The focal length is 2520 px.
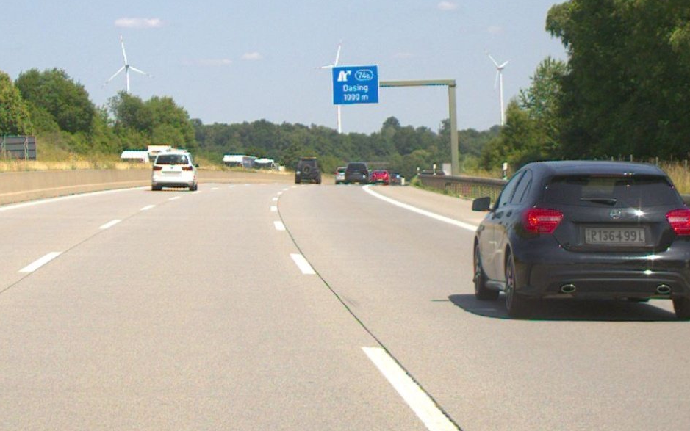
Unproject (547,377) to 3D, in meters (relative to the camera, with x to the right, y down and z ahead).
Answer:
(1.35, 1.08, 17.04)

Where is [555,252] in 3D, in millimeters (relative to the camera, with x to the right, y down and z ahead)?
(1804, 314, 21816)

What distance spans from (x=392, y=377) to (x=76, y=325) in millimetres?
5121

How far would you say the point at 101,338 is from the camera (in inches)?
768

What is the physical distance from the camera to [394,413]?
47.5 ft

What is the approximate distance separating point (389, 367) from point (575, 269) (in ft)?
13.0

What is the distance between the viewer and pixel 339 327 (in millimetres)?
21346

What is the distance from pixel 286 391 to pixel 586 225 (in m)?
6.08

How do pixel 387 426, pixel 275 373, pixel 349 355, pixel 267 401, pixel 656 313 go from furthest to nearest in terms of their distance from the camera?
pixel 656 313
pixel 349 355
pixel 275 373
pixel 267 401
pixel 387 426

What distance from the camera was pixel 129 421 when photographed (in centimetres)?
1403

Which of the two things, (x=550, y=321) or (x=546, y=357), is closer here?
(x=546, y=357)

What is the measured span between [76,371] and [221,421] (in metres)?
3.07

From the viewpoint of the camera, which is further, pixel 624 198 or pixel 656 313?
pixel 656 313

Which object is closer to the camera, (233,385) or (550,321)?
(233,385)

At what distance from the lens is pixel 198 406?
14747mm

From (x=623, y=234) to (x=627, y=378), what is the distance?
4149 mm

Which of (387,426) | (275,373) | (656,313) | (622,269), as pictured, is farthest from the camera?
(656,313)

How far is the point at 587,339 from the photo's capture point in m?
20.5

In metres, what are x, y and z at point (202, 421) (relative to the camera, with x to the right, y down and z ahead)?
(-0.78, 1.13, 13.89)

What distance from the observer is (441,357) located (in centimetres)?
1838

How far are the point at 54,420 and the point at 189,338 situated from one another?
5806 millimetres

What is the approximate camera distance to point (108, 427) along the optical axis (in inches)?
534

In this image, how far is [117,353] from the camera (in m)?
18.4
